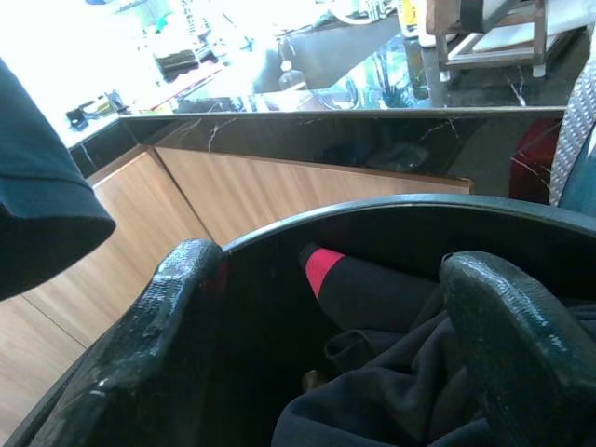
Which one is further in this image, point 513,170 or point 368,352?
point 513,170

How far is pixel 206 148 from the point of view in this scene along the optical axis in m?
0.921

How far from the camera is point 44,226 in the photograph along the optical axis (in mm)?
206

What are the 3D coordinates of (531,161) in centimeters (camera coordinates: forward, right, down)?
(40.6, 24.6, -6.6)

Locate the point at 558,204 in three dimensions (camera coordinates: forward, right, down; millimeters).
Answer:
(393, 267, -19)

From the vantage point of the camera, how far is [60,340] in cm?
110.2

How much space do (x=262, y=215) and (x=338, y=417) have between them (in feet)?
2.670

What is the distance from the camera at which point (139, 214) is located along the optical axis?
1.173 metres

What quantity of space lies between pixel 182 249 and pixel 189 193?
3.738 ft

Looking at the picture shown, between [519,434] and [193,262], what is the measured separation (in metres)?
0.072

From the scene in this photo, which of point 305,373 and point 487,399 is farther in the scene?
point 305,373

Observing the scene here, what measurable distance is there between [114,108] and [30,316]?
2.118 ft

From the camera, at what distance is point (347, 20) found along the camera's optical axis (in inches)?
38.04

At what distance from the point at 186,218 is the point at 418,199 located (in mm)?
1171

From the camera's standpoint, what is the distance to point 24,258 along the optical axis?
207 mm

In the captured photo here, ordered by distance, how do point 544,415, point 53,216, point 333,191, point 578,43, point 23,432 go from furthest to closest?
point 333,191 > point 578,43 > point 53,216 > point 23,432 > point 544,415

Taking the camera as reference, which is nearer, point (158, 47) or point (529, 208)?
point (529, 208)

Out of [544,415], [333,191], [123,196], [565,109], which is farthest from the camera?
[123,196]

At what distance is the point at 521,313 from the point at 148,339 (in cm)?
6.5

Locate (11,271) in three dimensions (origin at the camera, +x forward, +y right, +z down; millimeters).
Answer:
(205, -158, 27)

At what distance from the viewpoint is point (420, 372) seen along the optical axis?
147 mm

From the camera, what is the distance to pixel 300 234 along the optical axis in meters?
0.223

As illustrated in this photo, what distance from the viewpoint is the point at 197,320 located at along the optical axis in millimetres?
74
